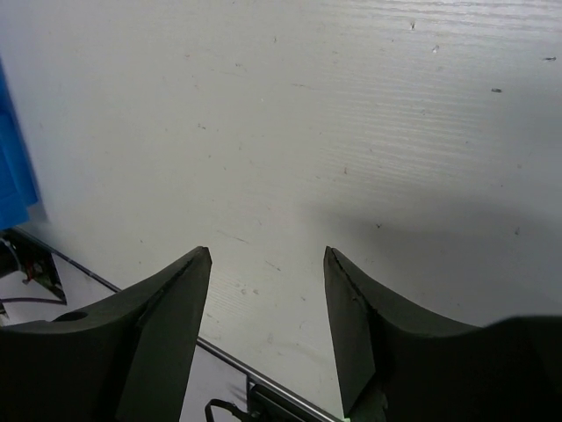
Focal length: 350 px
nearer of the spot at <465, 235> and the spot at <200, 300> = spot at <200, 300>
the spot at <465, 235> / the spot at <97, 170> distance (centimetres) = 36.2
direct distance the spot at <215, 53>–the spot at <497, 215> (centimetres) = 20.5
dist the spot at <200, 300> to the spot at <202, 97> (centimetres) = 17.6
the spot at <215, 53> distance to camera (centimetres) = 23.8
